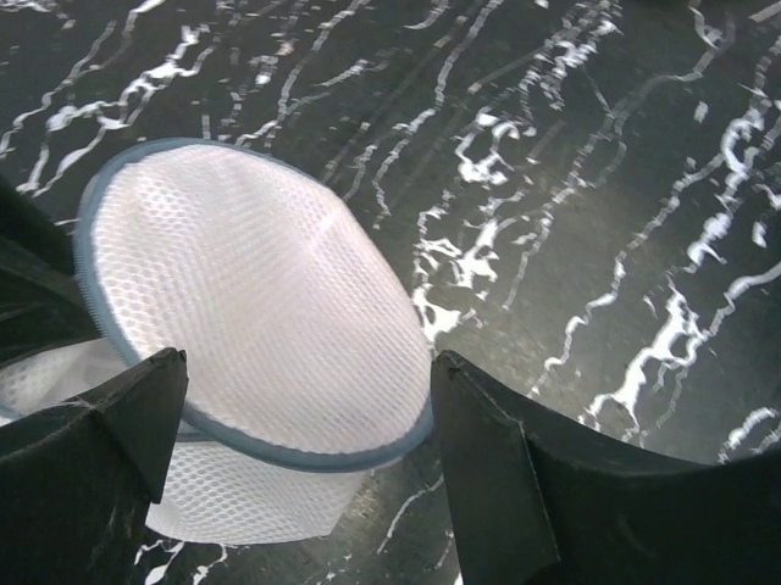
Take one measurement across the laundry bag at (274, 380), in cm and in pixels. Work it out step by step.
Real span ≈ 13.4 cm
Opposite edges: (76, 251), (394, 459)
Apparent span = √((394 - 76)² + (459 - 251)²) = 380 px
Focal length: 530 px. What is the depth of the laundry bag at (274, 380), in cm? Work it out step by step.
Distance from the camera = focal length × real span / apparent span = 530 × 13.4 / 380 = 18.7 cm
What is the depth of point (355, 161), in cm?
29.6
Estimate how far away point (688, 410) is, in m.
0.26
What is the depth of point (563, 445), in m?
0.08
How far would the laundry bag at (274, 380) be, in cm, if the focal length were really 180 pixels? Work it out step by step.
Distance from the camera = focal length × real span / apparent span = 180 × 13.4 / 380 = 6.3 cm
